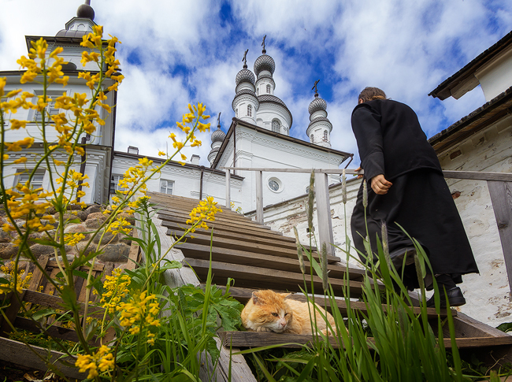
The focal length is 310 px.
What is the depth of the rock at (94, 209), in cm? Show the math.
Opposite edges: (84, 211), (100, 206)
True size: about 34.3 cm
Apparent size = sqrt((100 - 84)^2 + (211 - 206)^2) = 17 px
Depth = focal length * true size / apparent size = 310 * 34.3 / 17 = 625.5 cm
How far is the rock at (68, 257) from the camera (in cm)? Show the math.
Opposite edges: (49, 257), (73, 260)
True size: about 34.4 cm
Apparent size = sqrt((73 - 49)^2 + (260 - 257)^2) = 24 px
Depth = focal length * true size / apparent size = 310 * 34.4 / 24 = 444.3 cm
